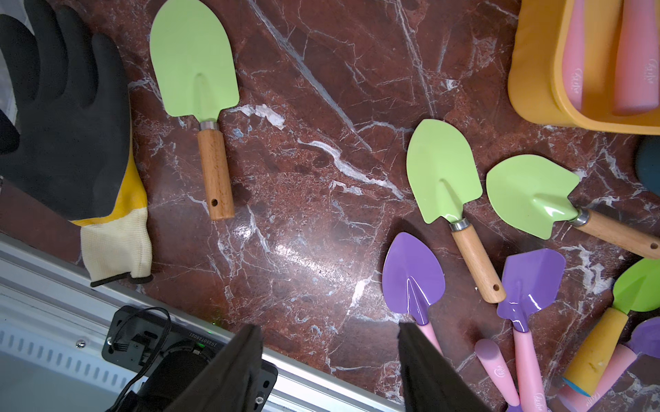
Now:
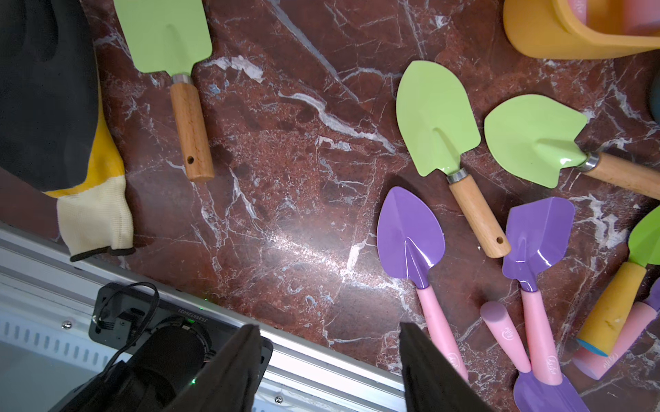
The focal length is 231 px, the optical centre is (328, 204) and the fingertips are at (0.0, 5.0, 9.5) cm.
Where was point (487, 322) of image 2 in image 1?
[481, 359]
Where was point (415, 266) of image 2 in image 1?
[417, 303]
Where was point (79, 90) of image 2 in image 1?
[114, 134]
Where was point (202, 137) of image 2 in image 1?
[226, 180]
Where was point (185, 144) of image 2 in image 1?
[210, 187]
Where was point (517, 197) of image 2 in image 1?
[513, 244]
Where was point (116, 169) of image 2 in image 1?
[139, 202]
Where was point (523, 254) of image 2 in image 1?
[516, 297]
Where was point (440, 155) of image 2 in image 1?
[445, 204]
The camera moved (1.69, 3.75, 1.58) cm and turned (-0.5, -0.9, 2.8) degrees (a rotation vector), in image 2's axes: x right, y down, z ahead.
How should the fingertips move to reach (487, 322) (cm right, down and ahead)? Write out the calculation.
In image 1: (481, 359)
Lens distortion: small, but non-square pixels can throw off triangulation
Depth ≈ 25.1 cm
Right of the camera ≈ 17.4 cm
Down from the camera ≈ 12.1 cm
From the fingertips = (right, down, depth) - fingertips = (17.4, 12.1, 25.1) - (0.0, 5.0, 9.5) = (17.4, 7.1, 15.6) cm
Between the fingers? no
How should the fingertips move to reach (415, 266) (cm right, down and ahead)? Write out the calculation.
In image 1: (417, 303)
Lens distortion: small, but non-square pixels can throw off triangulation
Depth ≈ 25.3 cm
Right of the camera ≈ 9.6 cm
Down from the camera ≈ 6.3 cm
From the fingertips = (right, down, depth) - fingertips = (9.6, 6.3, 25.3) - (0.0, 5.0, 9.5) = (9.6, 1.3, 15.8) cm
Between the fingers? no
